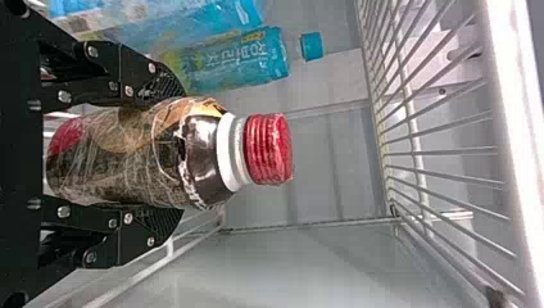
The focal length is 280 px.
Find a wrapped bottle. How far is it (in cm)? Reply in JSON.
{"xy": [122, 154], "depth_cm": 13.7}
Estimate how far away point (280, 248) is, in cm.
34.6
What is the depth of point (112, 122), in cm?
14.4
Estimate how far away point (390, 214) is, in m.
0.416
